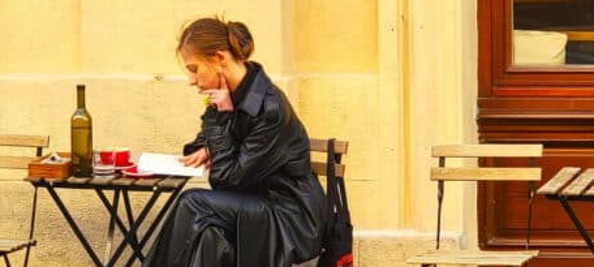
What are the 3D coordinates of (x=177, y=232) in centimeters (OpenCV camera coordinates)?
(-45, 37, 674)

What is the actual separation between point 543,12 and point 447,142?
0.78 metres

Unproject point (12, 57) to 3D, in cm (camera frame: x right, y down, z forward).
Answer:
(-125, -33, 787)

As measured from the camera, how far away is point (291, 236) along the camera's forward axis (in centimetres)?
681

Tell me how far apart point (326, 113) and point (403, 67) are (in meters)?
0.39

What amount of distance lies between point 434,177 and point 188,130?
1113 mm

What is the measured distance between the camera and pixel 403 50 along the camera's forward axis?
25.0ft

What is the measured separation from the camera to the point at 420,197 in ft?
25.0

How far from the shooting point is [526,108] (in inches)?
309

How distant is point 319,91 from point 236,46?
0.92m

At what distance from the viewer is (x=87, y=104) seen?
7.74 meters

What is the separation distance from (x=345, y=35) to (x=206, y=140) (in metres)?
1.07

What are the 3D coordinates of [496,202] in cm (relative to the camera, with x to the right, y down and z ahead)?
(88, 30, 793)

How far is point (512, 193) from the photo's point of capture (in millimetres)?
7916

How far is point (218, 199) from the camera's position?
22.2 ft

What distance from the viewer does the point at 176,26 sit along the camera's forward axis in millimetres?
7694

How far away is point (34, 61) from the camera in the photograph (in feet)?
25.8

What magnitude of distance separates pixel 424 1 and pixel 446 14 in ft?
0.36
